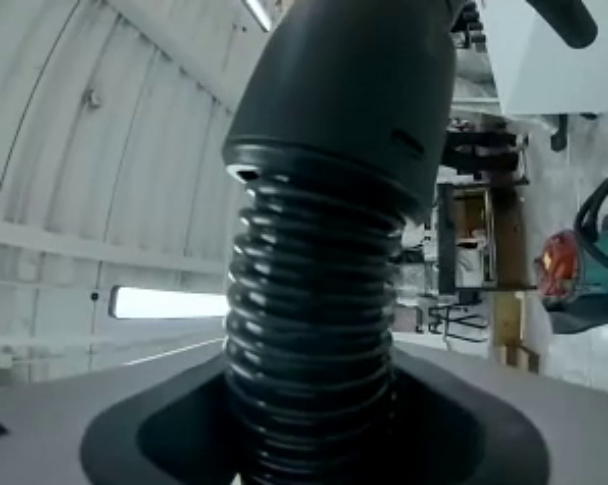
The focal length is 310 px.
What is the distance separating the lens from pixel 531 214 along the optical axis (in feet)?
7.574

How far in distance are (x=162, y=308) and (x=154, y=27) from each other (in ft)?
6.560

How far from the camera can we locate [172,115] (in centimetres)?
228.8

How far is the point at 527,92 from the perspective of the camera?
1034 millimetres

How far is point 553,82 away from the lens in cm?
93.6

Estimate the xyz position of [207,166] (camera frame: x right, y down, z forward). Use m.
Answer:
(-0.915, -0.698, 2.757)

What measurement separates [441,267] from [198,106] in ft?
8.562

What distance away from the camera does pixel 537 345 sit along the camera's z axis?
85.77 inches

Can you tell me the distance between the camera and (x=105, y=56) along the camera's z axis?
1.621 metres

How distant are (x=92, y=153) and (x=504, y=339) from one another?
369.4cm

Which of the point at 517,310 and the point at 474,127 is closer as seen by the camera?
the point at 517,310

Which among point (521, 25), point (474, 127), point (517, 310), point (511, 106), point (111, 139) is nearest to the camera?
point (521, 25)

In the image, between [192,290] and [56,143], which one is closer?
[56,143]

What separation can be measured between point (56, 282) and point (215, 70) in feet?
6.890

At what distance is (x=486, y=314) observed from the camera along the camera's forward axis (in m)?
3.280

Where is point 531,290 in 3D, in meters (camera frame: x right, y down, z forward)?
(1.884, 0.463, 2.247)

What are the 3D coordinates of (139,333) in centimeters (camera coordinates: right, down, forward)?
(-117.4, 68.1, 209.9)

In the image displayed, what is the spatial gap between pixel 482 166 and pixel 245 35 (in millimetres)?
3031

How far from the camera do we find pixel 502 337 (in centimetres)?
264.8

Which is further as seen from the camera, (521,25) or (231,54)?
(231,54)

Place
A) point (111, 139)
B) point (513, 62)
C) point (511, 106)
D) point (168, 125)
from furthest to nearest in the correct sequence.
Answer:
point (168, 125) > point (111, 139) > point (511, 106) > point (513, 62)

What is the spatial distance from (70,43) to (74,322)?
1.708m

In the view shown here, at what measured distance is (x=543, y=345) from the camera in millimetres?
2045
